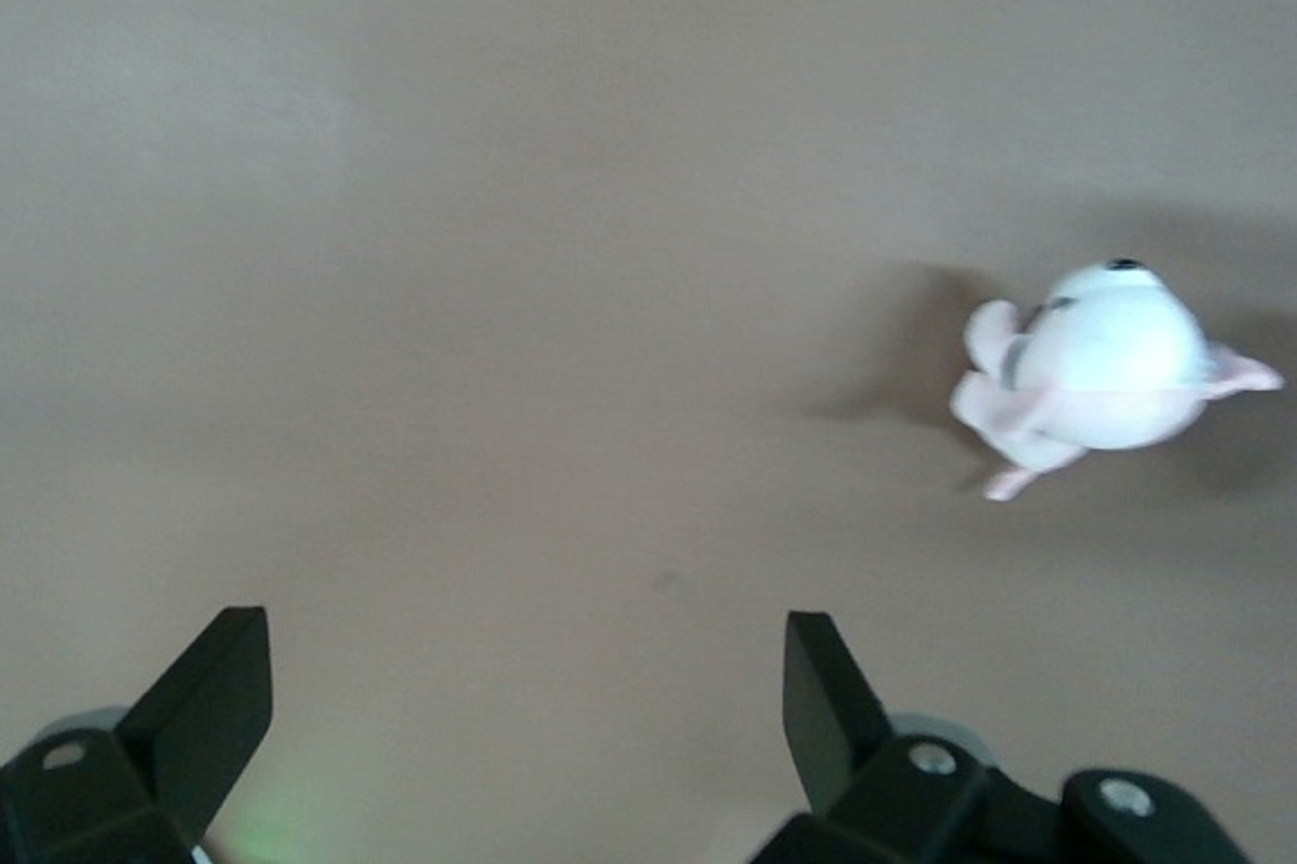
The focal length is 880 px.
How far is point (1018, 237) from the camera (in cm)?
64.3
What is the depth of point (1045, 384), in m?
0.513
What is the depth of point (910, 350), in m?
0.653
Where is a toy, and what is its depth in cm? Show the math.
Pixel: (1113, 368)
Edge pixels: (1071, 274), (1136, 444)
Apparent size = √((1136 - 1071)² + (444 - 274)²) = 182 px
Physical size ≈ 10.7 cm
Depth = focal length · physical size / apparent size = 880 · 10.7 / 182 = 51.7 cm
